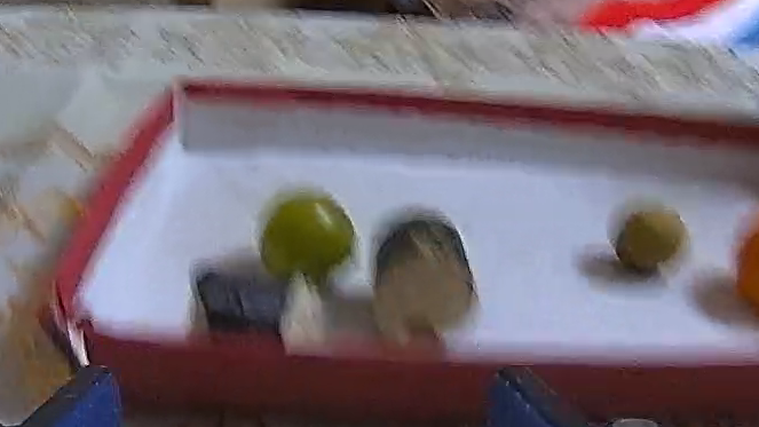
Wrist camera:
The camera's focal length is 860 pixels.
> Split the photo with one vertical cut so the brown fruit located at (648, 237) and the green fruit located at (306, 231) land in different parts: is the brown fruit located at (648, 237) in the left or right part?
Right
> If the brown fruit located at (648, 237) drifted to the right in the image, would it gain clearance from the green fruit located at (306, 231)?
Yes
